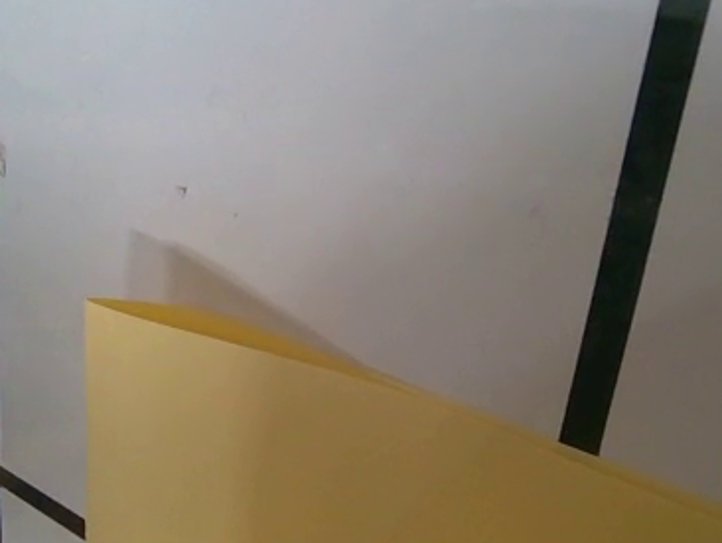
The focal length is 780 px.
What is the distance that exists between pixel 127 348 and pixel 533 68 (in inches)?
2.51

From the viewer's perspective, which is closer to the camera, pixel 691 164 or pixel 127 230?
pixel 691 164

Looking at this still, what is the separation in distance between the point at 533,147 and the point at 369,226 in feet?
0.064

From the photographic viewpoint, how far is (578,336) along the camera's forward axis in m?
0.072

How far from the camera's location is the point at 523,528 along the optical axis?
75 mm

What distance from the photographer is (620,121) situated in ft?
0.223

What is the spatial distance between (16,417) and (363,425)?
0.073m

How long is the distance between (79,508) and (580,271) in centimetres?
9.0

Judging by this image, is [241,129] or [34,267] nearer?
[241,129]

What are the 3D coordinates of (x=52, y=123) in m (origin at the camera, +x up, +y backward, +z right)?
(0.021, -0.112, -0.044)

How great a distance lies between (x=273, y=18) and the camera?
0.088 m

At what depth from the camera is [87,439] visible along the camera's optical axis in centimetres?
11.7

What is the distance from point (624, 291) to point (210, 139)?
52 millimetres

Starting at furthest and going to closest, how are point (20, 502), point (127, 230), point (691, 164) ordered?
1. point (20, 502)
2. point (127, 230)
3. point (691, 164)

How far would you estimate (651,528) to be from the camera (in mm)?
68

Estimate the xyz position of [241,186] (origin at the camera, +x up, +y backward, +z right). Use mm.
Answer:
(10, -93, -14)

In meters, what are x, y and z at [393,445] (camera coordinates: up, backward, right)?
(-0.019, -0.082, 0.003)

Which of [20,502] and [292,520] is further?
[20,502]

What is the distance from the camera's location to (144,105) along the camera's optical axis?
0.101 metres

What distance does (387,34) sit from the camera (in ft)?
0.263

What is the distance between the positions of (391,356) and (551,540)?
0.081 ft

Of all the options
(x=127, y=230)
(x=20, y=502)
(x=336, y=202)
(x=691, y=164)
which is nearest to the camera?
(x=691, y=164)

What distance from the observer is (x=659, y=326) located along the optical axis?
6.8 centimetres
